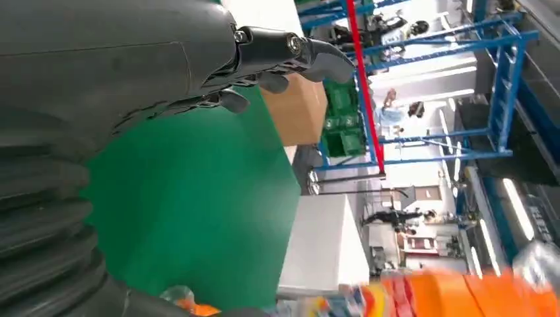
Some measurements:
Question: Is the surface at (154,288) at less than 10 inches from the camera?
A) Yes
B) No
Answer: B

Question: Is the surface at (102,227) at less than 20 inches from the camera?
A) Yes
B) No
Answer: A

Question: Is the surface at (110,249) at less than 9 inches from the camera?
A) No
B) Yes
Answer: A

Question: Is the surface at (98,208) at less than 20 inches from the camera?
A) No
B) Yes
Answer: B

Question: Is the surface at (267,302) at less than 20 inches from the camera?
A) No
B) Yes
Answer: A

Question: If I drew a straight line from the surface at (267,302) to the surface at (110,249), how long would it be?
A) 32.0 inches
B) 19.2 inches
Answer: B

